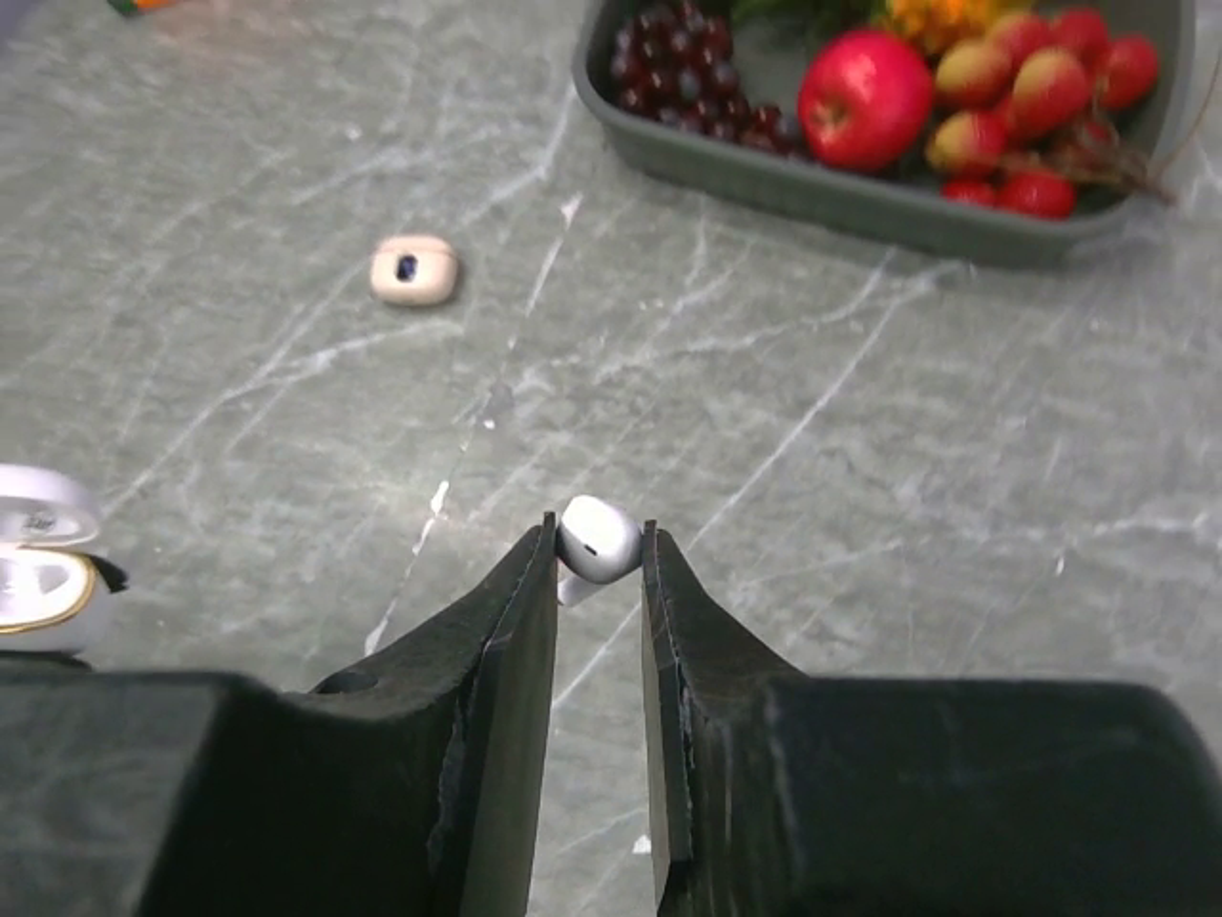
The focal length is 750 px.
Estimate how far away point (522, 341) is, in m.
0.47
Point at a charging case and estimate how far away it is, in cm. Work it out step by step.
Position in the image: (58, 597)
Edge pixels: (56, 472), (56, 652)
Apparent size = 652 - 472 = 180 px
Physical size ≈ 4.6 cm
Depth = focal length * physical size / apparent size = 750 * 4.6 / 180 = 19.2 cm
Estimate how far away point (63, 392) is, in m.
0.48
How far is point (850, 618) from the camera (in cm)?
39.9
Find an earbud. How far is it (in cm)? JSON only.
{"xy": [600, 535], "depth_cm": 14.0}
